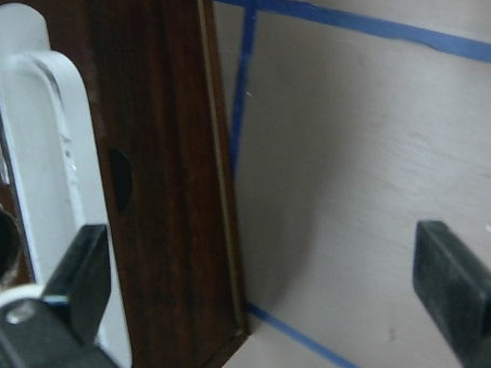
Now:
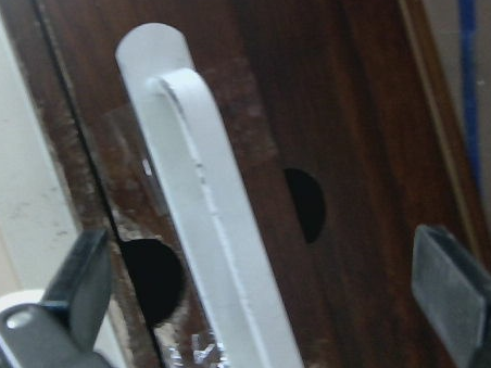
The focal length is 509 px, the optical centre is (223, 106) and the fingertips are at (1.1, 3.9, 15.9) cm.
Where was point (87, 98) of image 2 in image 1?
out of view
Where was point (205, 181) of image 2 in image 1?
[70, 154]
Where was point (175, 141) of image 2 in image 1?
[30, 117]
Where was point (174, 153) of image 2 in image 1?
[27, 128]
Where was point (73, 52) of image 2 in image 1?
out of view
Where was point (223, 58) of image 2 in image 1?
[73, 46]
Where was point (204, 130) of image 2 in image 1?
[75, 109]
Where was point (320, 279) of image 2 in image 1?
[123, 243]
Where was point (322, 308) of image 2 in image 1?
[122, 267]
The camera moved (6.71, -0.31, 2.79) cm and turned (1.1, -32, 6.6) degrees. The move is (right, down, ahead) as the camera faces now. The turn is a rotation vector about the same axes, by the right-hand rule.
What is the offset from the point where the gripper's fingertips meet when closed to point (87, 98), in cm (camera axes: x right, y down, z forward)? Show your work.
Match in image 1: out of view, so can't triangulate
Depth by eye ≈ 20.2 cm
Right of the camera = (x - centre x) × depth / focal length = (87 - 223) × 20.2 / 509 = -5.4 cm
Down from the camera = (y - centre y) × depth / focal length = (98 - 106) × 20.2 / 509 = -0.3 cm
From the fingertips = (right, down, depth) - fingertips = (-5.4, -0.3, 20.2) - (1.1, 3.9, 15.9) = (-6.5, -4.2, 4.3) cm
Between the fingers? no
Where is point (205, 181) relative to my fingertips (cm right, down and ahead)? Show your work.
Match in image 1: (70, 154)
Lens distortion: small
Corrected for the turn = (70, 154) rotated by (-1.1, 32, -6.6) degrees = (369, 164)
Disparity in x = 369 - 205 = 164 px
Pixels from centre = 369 - 223 = 146 px
Depth = (focal length × move right - pixels from centre × move ahead) / disparity = (509 × 6.71 - 146 × 2.79) / 164 = (3415.39 - 407.34) / 164 = 3008.05 / 164 = 18.3 cm
Right of the camera = (x - centre x) × depth / focal length = (205 - 223) × 18.3 / 509 = -0.6 cm
Down from the camera = (y - centre y) × depth / focal length = (181 - 106) × 18.3 / 509 = 2.7 cm
From the fingertips = (right, down, depth) - fingertips = (-0.6, 2.7, 18.3) - (1.1, 3.9, 15.9) = (-1.7, -1.2, 2.4) cm
Between the fingers? no
